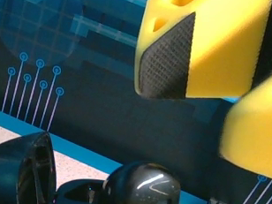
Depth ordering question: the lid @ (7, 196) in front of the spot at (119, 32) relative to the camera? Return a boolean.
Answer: True
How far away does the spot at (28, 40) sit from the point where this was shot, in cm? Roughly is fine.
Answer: 67 centimeters
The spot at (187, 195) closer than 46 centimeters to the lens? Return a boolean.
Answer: False
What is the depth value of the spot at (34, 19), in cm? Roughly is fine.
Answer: 65 centimeters
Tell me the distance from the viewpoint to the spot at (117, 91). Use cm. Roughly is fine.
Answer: 67 centimeters
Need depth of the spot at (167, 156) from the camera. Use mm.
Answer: 698 millimeters
